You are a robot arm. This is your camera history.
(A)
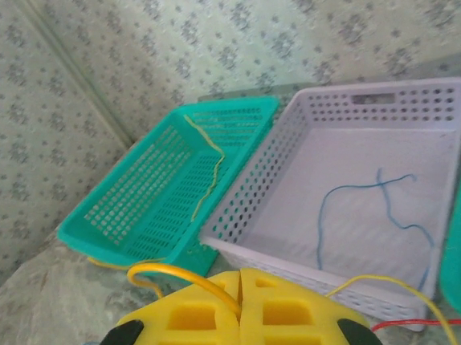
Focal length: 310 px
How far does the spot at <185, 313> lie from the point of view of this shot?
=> Approximately 7.3 cm.
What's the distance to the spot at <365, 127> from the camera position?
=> Approximately 52.9 cm.
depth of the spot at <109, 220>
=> Approximately 55.0 cm.
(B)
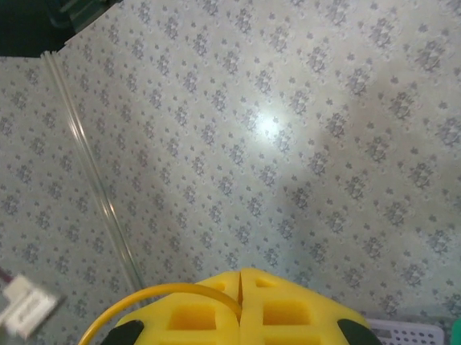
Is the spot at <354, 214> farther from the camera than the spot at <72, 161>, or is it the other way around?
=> The spot at <72, 161>.
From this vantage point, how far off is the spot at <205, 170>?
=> Approximately 78.0 cm.
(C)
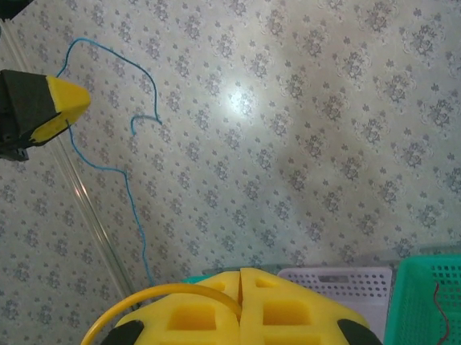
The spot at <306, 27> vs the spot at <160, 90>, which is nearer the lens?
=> The spot at <306, 27>.
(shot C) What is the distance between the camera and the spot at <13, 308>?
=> Approximately 76.9 cm.
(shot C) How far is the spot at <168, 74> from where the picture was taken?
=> Approximately 73.7 cm.
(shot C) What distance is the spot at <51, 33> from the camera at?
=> Approximately 83.8 cm.
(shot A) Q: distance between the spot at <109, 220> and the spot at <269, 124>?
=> Approximately 32.0 cm.
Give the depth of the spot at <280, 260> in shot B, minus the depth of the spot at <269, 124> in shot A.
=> 24.4 cm.
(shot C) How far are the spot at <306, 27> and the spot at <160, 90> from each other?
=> Approximately 36.9 cm.
